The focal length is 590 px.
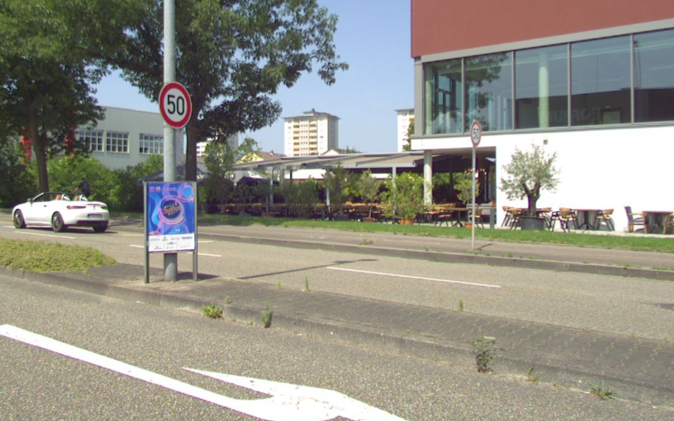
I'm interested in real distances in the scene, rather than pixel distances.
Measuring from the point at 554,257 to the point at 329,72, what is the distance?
12256 millimetres

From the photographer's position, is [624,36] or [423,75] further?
[423,75]

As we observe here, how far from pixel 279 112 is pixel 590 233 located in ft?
42.4

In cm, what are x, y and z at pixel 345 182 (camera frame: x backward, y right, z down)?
(-2484, 31, -116)

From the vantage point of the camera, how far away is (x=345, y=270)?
1101 centimetres

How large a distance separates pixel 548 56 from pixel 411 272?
16363mm

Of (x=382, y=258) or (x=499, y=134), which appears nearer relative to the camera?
(x=382, y=258)

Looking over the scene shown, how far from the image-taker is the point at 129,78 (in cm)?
2787

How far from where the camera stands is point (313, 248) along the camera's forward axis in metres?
16.1

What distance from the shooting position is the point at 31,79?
982 inches

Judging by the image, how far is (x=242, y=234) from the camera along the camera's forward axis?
18.6 metres

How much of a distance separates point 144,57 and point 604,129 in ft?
56.9

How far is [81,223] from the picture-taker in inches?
687

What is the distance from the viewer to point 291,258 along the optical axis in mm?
13523

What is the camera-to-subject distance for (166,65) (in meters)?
22.0

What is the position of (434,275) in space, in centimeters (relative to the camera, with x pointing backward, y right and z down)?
(-1109, 170, 111)

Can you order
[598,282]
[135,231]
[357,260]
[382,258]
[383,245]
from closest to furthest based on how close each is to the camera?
[598,282] → [357,260] → [382,258] → [383,245] → [135,231]

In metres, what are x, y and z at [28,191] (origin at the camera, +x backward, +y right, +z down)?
(-41.92, -23.13, -1.33)

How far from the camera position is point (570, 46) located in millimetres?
23639

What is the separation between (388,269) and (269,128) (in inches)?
598

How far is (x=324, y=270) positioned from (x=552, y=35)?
1707 centimetres

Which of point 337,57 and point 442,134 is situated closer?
point 337,57

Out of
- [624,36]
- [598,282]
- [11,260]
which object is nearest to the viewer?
[11,260]
